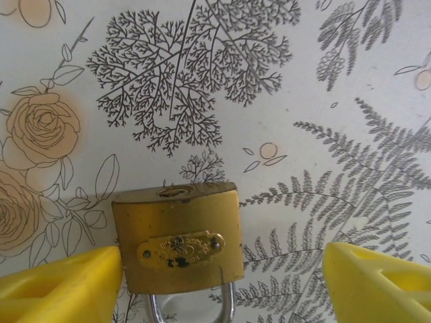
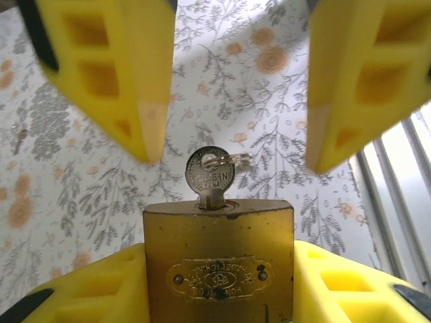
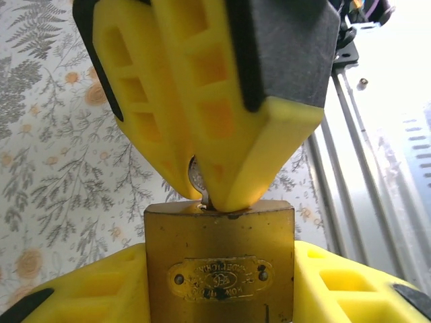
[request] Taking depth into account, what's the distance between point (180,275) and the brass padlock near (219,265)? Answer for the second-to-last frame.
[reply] ~0.5in.
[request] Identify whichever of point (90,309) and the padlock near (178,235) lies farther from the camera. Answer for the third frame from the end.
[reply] The padlock near (178,235).
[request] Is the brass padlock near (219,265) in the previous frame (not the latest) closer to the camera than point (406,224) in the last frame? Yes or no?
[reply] Yes.
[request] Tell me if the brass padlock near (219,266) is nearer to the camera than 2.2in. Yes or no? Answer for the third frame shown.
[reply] No.
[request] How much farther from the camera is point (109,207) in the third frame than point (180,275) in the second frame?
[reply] 8.7in.
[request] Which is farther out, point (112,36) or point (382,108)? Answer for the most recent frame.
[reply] Point (382,108).
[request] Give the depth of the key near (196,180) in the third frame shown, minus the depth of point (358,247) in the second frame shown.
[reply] -5.7in.
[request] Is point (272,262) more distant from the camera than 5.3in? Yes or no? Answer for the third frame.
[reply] No.
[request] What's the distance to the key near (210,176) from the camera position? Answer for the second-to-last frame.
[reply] ~3.3in.
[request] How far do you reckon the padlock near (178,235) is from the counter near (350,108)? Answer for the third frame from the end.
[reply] ~3.5in.
